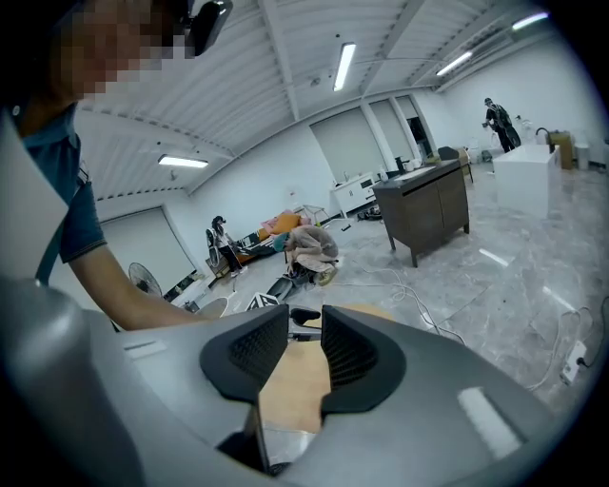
<question>How far back from the lens is pixel (x=198, y=245)? [feet]</question>
<answer>12.1 ft.</answer>
<question>Any idea how far pixel (x=197, y=198) is from pixel (x=182, y=236)? [feet]</question>
<answer>4.6 ft.</answer>
<question>How far back from the lens is pixel (x=285, y=295)? [feet]</question>
<answer>5.5 ft.</answer>
<question>Pixel (x=197, y=198) — depth? [feet]</question>
<answer>12.8 ft.</answer>
<question>Depth of pixel (x=182, y=236) from the viewer? [feet]</question>
<answer>10.6 ft.</answer>
<question>Judging from the image, how far is pixel (x=176, y=204) from pixel (x=198, y=245)? [feet]</question>
<answer>4.5 ft.</answer>
<question>Pixel (x=176, y=204) is less than 4.5 ft from camera, true?</question>
<answer>No.</answer>
